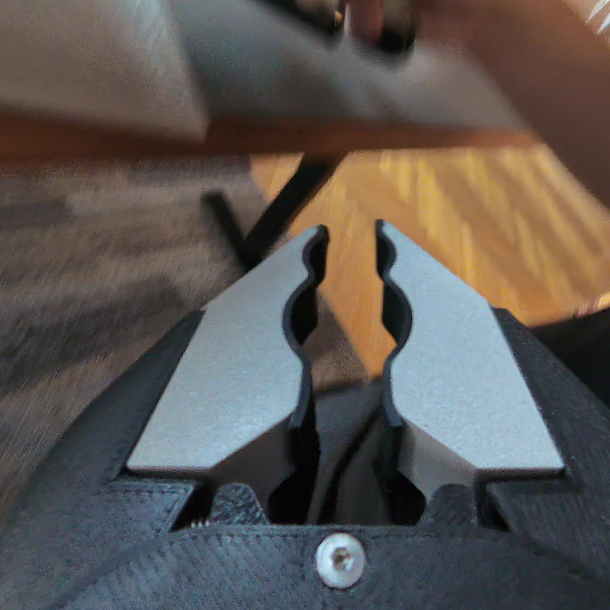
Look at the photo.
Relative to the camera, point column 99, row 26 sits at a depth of 16 cm.
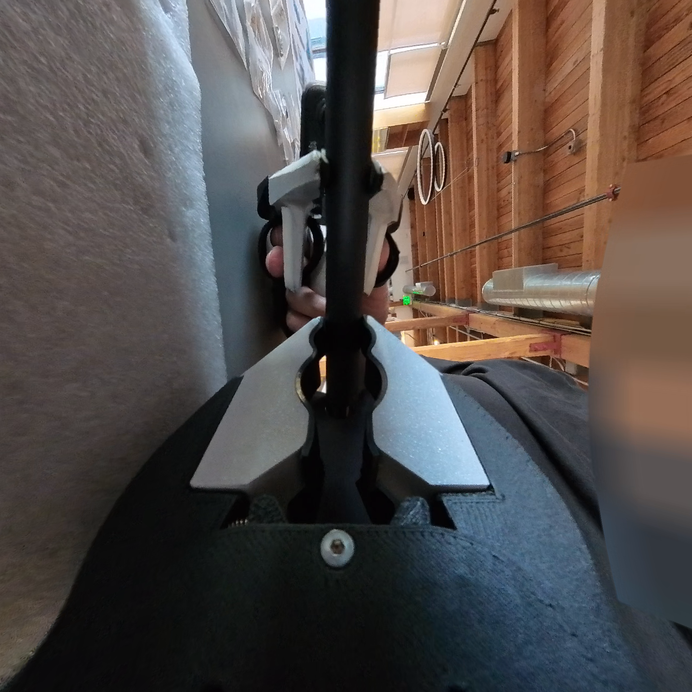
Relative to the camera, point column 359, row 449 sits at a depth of 21 cm.
